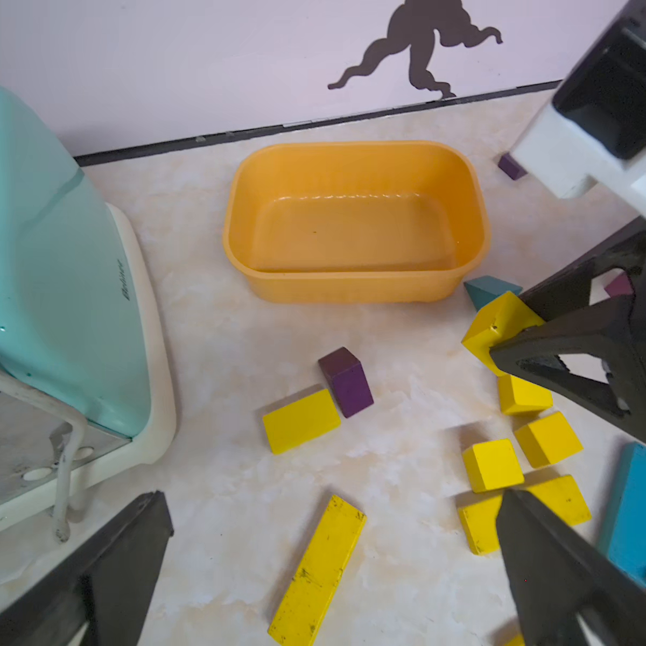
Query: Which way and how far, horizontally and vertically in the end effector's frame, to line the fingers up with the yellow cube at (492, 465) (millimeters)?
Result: right 121 millimeters, down 130 millimeters
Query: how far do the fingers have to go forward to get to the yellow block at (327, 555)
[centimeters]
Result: 9.3 centimeters
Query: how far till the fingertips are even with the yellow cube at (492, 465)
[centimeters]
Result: 12.8 centimeters
